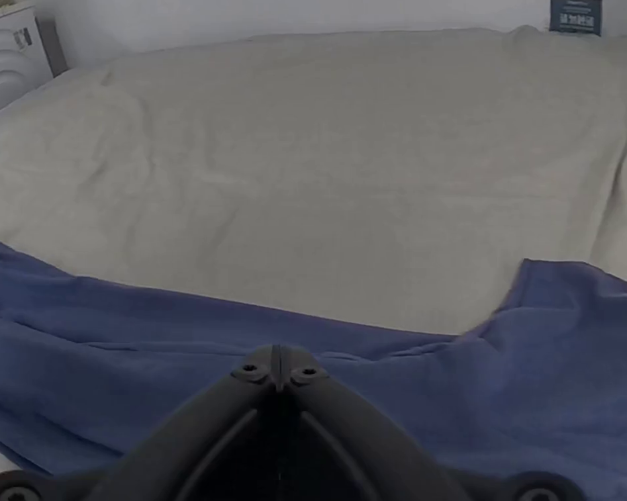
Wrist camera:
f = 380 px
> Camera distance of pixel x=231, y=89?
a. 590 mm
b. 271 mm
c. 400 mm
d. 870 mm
a
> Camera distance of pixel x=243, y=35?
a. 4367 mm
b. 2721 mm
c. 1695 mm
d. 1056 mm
d
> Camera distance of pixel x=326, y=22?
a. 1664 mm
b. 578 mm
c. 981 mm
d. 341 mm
c
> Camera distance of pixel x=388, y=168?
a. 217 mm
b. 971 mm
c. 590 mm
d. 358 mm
d
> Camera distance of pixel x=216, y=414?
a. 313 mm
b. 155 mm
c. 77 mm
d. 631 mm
c
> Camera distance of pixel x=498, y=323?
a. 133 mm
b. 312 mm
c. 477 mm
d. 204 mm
d
